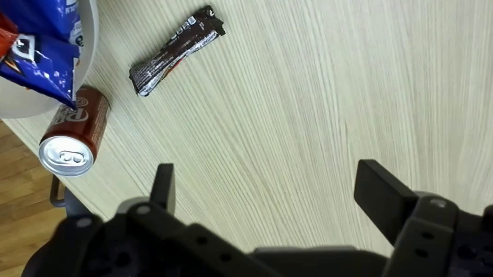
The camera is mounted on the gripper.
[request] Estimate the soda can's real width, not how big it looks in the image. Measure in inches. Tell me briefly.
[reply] I'd put it at 2.2 in.
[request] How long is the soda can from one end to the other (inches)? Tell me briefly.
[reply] Looks like 4.4 in.
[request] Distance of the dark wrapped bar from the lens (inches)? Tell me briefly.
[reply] Maybe 14.8 in.
